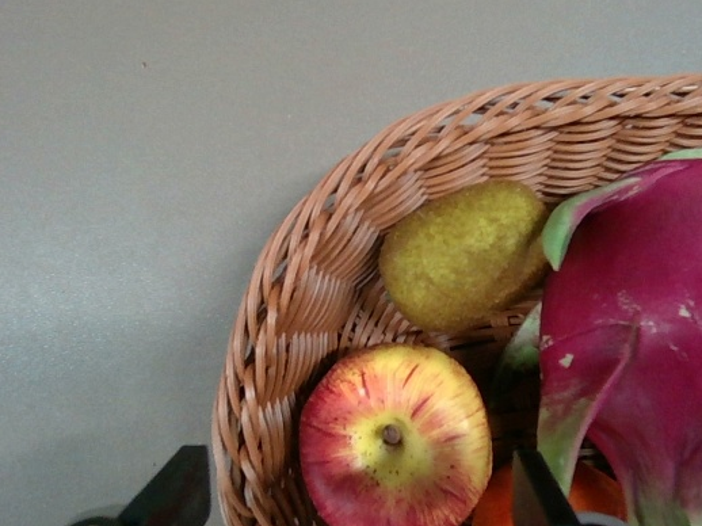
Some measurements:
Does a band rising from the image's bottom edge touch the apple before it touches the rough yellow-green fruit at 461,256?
yes

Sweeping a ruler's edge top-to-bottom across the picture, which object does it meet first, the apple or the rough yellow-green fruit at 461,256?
the rough yellow-green fruit

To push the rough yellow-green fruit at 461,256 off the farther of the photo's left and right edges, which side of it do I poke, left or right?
right

